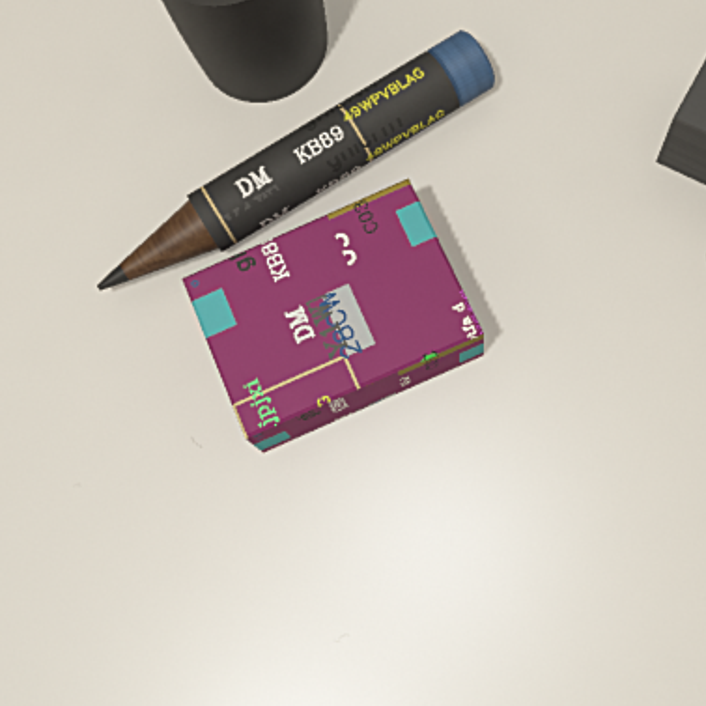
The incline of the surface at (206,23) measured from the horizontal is 90 deg.
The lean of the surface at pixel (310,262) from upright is 90 deg.
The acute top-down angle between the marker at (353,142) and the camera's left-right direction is 31 deg.
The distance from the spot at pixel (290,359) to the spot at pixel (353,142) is 0.063 m.
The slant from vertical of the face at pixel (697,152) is 0 deg.
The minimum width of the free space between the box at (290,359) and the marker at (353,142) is 0.009 m.
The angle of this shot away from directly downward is 14 deg.
